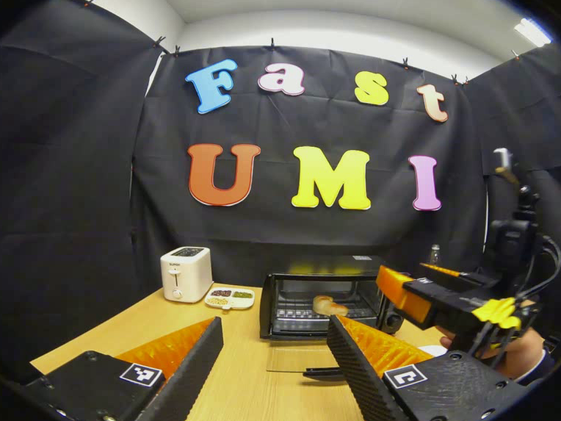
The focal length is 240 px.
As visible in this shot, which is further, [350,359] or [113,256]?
[113,256]

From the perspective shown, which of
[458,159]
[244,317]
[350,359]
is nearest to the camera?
[350,359]

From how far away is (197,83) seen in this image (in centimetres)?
105.9

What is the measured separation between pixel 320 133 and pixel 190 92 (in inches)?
29.22

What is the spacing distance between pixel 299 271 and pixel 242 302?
31.1 cm

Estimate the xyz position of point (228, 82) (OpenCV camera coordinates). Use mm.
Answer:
(-278, -786, 1072)

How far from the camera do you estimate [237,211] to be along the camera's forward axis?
1032 millimetres

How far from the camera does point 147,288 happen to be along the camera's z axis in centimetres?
100.7

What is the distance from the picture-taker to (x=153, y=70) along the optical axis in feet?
3.15

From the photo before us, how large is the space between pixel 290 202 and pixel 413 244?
0.65 metres

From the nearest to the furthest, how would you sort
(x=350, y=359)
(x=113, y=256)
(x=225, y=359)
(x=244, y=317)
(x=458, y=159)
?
(x=350, y=359) → (x=225, y=359) → (x=244, y=317) → (x=113, y=256) → (x=458, y=159)

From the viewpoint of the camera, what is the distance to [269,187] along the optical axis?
3.435ft

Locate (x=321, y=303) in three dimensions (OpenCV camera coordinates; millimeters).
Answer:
(107, 268, 551)

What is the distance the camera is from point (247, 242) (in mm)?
1019

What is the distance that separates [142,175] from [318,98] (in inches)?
38.87

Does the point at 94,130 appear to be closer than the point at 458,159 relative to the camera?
Yes

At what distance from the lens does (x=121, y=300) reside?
85.6 cm

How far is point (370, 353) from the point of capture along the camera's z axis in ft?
0.29

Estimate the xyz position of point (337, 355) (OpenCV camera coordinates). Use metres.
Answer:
(0.034, 0.098, 0.112)

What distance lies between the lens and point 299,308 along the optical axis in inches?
22.59

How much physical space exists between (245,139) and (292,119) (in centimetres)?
26.2

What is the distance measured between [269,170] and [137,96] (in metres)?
0.83

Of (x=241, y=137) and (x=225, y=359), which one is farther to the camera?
(x=241, y=137)
